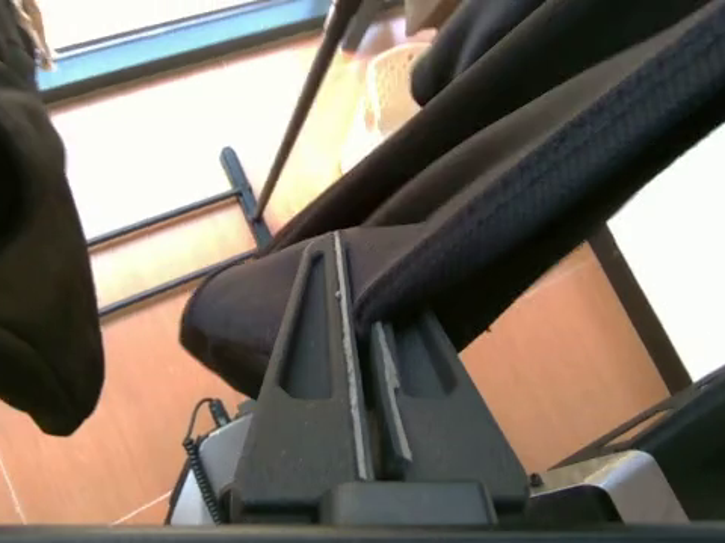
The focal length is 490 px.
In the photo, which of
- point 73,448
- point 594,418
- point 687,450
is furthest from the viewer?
point 594,418

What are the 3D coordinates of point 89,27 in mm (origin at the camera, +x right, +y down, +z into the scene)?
(-680, -612, 1150)

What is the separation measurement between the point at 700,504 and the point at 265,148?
112.0cm

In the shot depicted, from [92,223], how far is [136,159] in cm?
19.3

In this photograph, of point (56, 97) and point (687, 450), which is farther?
point (56, 97)

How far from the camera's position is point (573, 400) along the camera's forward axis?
4.467ft

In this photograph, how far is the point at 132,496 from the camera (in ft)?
3.233

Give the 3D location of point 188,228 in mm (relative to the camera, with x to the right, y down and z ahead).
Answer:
(-422, -107, 1149)

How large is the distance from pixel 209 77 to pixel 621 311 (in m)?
1.320

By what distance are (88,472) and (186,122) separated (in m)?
0.850

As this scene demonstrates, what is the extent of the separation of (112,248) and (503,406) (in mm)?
1048

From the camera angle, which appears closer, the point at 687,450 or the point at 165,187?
the point at 687,450

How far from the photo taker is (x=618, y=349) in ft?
4.714

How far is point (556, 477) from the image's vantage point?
394 mm

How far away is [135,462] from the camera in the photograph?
1001 millimetres

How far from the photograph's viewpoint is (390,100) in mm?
1172

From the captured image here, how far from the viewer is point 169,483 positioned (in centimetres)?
101.6

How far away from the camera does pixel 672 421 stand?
0.401 meters

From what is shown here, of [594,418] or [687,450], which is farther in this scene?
[594,418]

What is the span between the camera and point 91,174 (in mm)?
1108

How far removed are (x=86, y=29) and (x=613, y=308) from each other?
5.248 feet

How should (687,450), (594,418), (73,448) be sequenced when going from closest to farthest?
1. (687,450)
2. (73,448)
3. (594,418)

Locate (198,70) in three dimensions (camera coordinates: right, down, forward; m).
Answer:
(-0.434, -0.537, 1.254)
